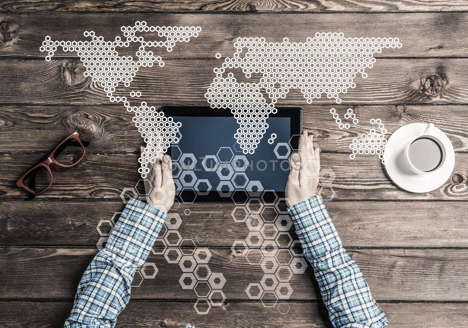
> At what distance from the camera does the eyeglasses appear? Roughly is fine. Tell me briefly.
The eyeglasses appear at a camera distance of 25 inches.
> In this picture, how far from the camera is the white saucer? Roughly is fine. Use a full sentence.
Along the camera's viewing axis, the white saucer is 24 inches out.
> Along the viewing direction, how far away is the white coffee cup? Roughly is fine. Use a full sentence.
In camera coordinates, the white coffee cup has a depth of 23 inches.
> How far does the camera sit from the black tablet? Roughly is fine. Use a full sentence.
By my estimate, the black tablet is 25 inches from the camera.
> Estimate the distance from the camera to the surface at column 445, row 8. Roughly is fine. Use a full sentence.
In camera coordinates, the surface at column 445, row 8 has a depth of 25 inches.
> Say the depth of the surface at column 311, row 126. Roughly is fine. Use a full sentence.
The surface at column 311, row 126 appears at a camera distance of 25 inches.
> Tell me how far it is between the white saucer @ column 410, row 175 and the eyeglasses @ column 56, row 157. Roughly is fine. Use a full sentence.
The 3D distance between the white saucer @ column 410, row 175 and the eyeglasses @ column 56, row 157 comes to 25 inches.
